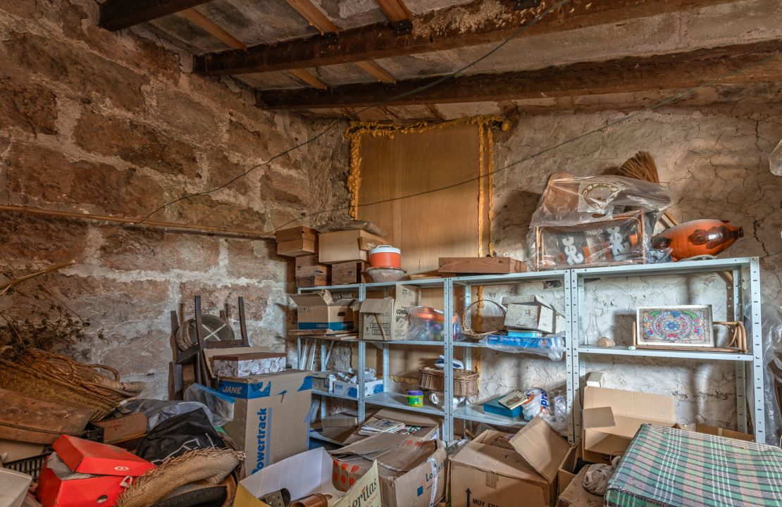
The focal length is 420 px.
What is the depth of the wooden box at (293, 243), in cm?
293.8
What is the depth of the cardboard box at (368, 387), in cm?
274.4
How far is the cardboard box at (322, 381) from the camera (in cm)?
283.8
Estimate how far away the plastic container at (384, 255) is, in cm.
269.1
